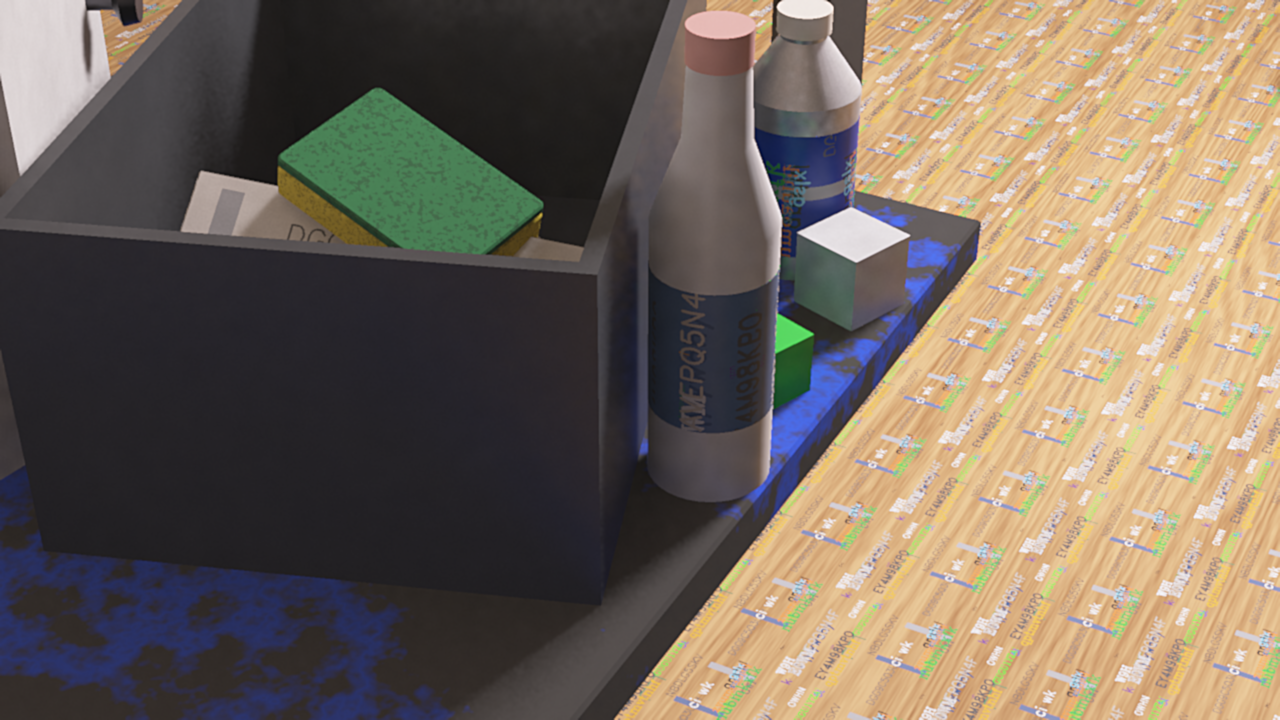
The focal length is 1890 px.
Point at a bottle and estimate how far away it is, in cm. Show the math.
Location: (713, 280)
Edges: (648, 254), (779, 258)
Size in the image = √((779 − 648)² + (258 − 254)²) = 131 px
Real size ≈ 5.9 cm
Distance = focal length × real size ÷ size in the image = 1890 × 5.9 ÷ 131 = 85.1 cm
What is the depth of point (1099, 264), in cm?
273.8
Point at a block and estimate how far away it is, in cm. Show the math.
Location: (851, 268)
Edges: (845, 327), (855, 210)
Size in the image = √((855 − 845)² + (327 − 210)²) = 117 px
Real size ≈ 6.8 cm
Distance = focal length × real size ÷ size in the image = 1890 × 6.8 ÷ 117 = 109.8 cm
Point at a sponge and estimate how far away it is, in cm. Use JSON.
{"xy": [404, 184], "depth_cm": 88.2}
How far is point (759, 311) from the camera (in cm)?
85.4
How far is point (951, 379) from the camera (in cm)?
248.3
